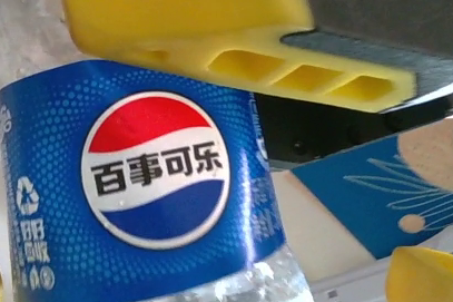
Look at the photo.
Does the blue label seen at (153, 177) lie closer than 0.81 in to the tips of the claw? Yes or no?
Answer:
no
